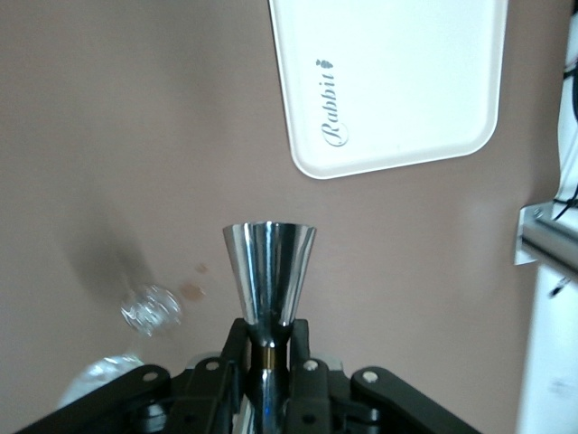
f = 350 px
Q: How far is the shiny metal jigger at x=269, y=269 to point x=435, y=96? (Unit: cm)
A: 31.0 centimeters
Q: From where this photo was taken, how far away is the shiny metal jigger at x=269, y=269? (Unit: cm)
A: 14.0 centimeters
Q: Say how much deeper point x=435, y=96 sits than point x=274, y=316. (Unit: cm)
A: 21.9 centimeters
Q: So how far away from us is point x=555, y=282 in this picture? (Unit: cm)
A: 46.8 centimeters
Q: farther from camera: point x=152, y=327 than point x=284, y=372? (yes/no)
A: yes
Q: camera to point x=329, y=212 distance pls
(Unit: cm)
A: 39.9 centimeters
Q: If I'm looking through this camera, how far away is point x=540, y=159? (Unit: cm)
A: 39.9 centimeters
